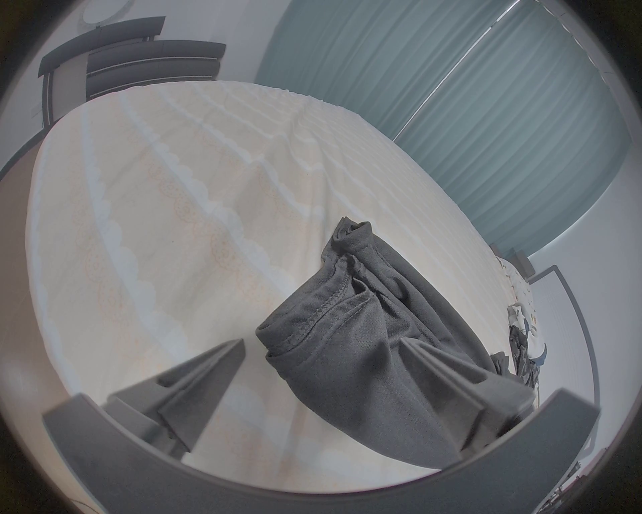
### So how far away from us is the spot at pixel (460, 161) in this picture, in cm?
~104.4 centimetres.

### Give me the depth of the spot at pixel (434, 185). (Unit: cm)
~77.0 centimetres.

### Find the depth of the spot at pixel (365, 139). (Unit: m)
~0.529 metres.

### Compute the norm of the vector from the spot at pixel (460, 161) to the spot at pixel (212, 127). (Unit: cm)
~166.0 centimetres.

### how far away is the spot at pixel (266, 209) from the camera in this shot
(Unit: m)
~0.149 metres.

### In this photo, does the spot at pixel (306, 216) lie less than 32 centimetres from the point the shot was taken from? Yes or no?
Yes.

